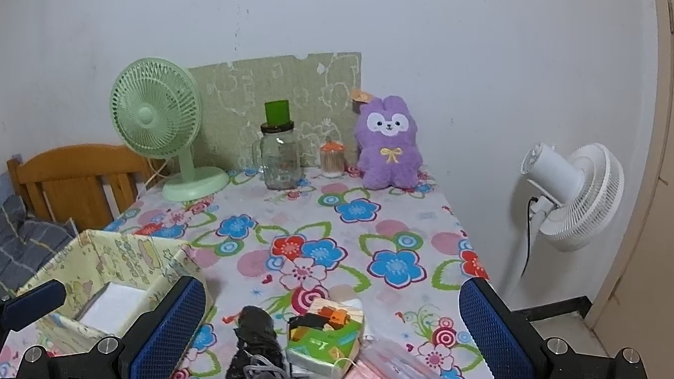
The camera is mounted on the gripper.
quick one: does the yellow cartoon-print fabric box @ (97, 258) move right or left to get to the purple plush rabbit?
(A) left
(B) right
B
to bring the purple plush rabbit to the yellow cartoon-print fabric box @ (97, 258), closer to camera or farther from camera?
(A) closer
(B) farther
A
Does the purple plush rabbit measure more than 5 centimeters in width?
(A) No
(B) Yes
B
Toward which side of the frame must the purple plush rabbit be moved to get to the white fan? Pick left or right.
(A) right
(B) left
A
To bring the purple plush rabbit over to the yellow cartoon-print fabric box @ (97, 258), does the robot need to move it down or up in the image?
(A) up
(B) down
B
Starting at the white fan in the picture, would you move down or up to reach the yellow cartoon-print fabric box @ (97, 258)?
(A) up
(B) down
B
